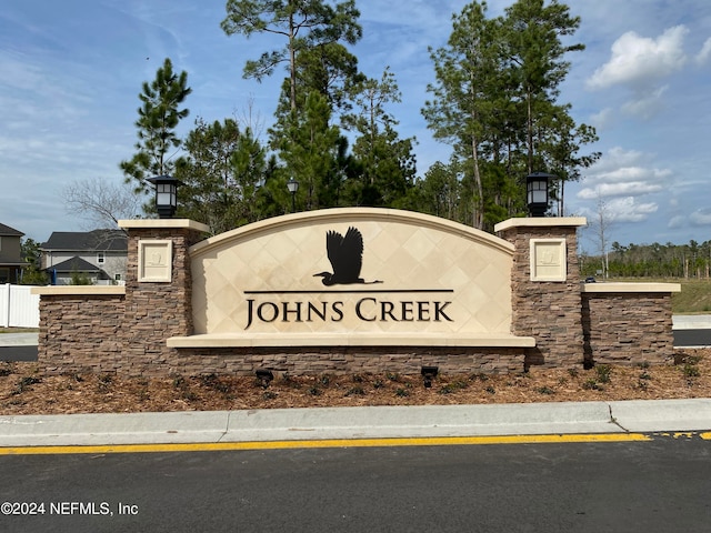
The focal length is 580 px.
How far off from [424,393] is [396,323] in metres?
1.67

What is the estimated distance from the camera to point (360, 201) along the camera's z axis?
26.3 metres

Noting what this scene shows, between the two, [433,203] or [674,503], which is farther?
[433,203]

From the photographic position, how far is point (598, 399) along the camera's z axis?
7.32m

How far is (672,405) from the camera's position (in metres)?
6.89

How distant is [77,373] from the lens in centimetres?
909

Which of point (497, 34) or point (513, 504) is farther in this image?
point (497, 34)

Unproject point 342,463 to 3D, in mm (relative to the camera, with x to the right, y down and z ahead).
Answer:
(-121, 1872, 5477)

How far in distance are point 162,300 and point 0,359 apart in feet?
22.3

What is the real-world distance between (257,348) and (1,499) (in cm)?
426

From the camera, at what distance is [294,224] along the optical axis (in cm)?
929

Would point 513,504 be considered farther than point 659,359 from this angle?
No

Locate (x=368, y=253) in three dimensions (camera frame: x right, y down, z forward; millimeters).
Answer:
(204, -204, 9203)

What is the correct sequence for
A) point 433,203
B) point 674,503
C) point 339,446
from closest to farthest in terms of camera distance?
point 674,503
point 339,446
point 433,203

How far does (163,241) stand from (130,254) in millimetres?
591

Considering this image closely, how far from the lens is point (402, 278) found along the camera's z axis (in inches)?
362

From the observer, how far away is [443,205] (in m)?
53.6

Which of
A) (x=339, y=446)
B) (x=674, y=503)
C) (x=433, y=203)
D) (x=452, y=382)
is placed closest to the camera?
(x=674, y=503)

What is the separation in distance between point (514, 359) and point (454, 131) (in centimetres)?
2902

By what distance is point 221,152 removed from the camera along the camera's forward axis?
87.9ft

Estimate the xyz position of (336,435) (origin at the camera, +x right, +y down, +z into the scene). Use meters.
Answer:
(-0.21, 1.87, 6.36)

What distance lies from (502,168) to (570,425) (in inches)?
1113

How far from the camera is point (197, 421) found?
672 cm
